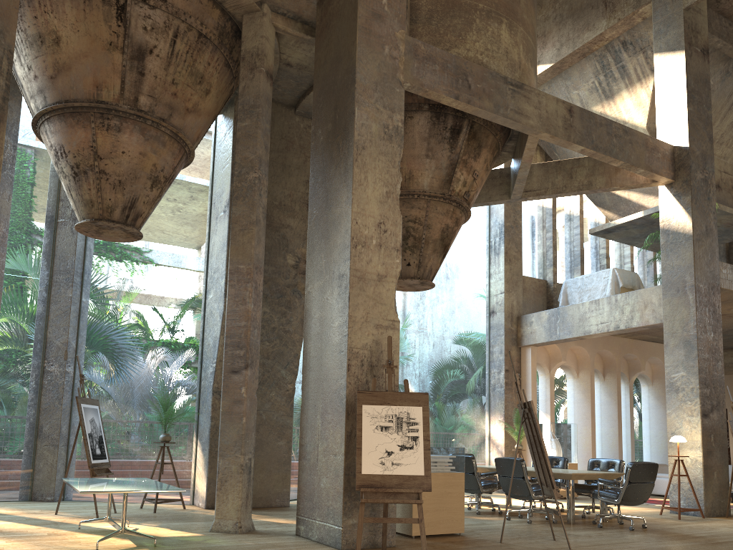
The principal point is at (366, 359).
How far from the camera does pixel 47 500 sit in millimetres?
9719

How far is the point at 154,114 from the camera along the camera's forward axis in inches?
303

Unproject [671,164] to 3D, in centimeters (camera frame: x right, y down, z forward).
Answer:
(530, -340, 1094)

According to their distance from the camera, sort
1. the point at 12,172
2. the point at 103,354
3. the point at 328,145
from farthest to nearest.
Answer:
the point at 103,354 > the point at 12,172 > the point at 328,145

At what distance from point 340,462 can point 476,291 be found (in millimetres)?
54950

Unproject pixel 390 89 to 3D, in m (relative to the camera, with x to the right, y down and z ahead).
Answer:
(0.26, -2.97, 6.92)

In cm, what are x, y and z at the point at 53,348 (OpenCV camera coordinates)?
(-500, -19, 1004)

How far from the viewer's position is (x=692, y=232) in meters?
10.6

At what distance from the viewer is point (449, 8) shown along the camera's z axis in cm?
895

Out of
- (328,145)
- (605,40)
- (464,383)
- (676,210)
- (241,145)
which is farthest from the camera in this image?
(464,383)

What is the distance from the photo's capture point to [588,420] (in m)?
15.2

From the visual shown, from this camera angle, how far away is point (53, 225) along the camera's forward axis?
3544cm

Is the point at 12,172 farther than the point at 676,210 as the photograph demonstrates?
No

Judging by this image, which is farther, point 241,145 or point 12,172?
point 12,172

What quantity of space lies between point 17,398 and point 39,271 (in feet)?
25.1

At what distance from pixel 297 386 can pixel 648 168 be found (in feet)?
126

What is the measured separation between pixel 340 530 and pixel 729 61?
13167mm

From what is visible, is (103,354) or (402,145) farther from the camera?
(103,354)

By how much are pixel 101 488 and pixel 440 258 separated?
21.2 ft

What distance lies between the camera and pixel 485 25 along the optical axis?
9110 mm

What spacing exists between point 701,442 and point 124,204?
30.6 feet

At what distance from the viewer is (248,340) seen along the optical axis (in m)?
7.30

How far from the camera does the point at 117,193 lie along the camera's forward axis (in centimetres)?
778
